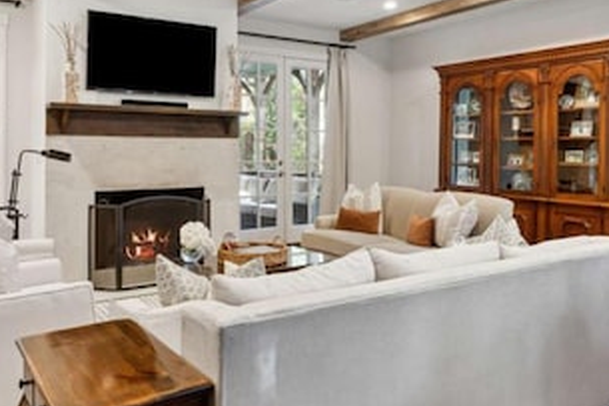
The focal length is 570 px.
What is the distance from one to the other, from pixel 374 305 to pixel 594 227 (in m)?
4.00

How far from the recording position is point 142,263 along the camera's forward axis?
5082 mm

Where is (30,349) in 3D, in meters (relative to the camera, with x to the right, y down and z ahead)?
(-0.79, 0.42, 1.70)

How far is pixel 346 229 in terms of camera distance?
5336mm

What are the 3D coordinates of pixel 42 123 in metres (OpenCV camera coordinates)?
(-2.13, -0.67, 4.64)

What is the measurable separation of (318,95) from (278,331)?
18.8 feet

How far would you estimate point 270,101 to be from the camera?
262 inches

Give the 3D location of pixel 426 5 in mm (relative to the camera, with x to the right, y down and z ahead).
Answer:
(1299, -2115, 5881)

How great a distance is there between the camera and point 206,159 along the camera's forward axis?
537cm

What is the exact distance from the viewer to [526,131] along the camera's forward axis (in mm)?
5627

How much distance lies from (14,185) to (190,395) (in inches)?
142

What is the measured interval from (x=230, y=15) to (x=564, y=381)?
4358mm

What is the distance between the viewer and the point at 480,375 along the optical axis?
6.77 feet

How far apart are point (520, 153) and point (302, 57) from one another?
2.77 meters

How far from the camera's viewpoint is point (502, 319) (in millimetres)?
2118

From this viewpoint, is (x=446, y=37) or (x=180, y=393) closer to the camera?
(x=180, y=393)

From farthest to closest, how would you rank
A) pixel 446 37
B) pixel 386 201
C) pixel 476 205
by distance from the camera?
1. pixel 446 37
2. pixel 386 201
3. pixel 476 205

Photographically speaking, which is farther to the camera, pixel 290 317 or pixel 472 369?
pixel 472 369

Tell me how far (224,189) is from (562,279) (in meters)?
3.65

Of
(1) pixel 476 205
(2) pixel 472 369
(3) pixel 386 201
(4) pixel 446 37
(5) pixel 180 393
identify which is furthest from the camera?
(4) pixel 446 37

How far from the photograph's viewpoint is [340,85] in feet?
23.1

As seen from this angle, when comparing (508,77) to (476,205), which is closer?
(476,205)

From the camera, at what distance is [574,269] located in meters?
2.39
